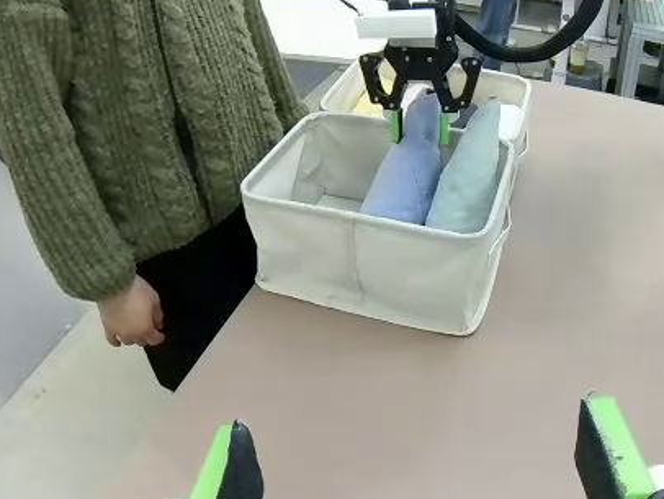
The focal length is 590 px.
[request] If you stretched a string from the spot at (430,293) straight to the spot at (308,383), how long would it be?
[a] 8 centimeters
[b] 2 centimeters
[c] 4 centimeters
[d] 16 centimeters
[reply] d
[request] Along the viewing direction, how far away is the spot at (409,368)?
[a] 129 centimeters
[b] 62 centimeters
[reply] b
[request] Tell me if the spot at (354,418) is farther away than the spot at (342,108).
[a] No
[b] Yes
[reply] a
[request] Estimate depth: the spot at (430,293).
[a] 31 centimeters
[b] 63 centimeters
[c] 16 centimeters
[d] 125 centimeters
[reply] b
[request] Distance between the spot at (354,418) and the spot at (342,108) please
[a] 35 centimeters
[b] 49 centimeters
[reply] b
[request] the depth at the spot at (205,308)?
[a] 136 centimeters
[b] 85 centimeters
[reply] b
